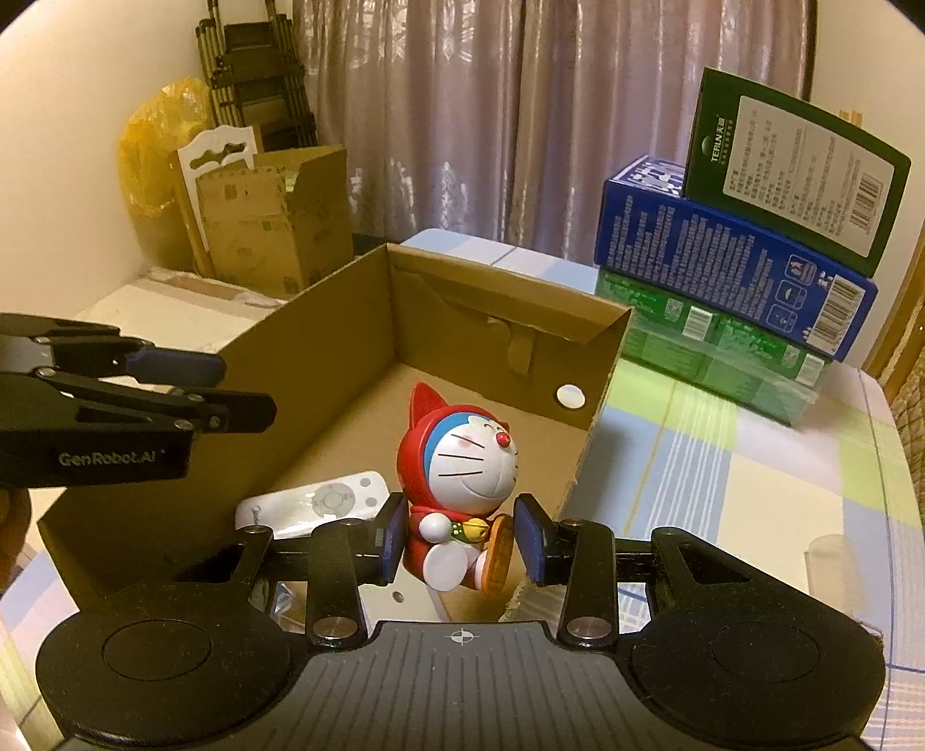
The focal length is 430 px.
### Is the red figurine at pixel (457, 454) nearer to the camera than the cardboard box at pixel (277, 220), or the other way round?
The red figurine.

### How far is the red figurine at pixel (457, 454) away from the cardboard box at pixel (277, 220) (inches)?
About 42.5 in.

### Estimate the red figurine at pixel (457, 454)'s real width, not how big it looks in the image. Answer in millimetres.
About 35 mm.

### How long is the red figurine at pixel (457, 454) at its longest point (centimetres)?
About 5.8 cm.

